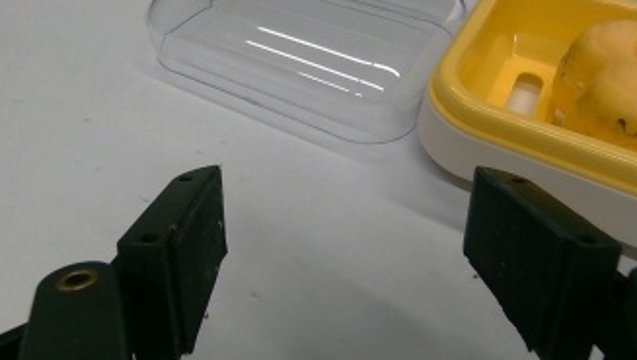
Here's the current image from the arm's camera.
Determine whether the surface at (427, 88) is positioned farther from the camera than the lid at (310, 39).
no
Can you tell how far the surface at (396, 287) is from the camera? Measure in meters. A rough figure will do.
~0.13 m
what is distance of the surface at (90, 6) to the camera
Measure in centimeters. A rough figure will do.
~23 cm
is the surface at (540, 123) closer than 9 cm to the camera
no
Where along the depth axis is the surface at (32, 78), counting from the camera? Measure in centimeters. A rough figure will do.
~19 cm
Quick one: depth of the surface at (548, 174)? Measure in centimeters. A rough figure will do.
~12 cm
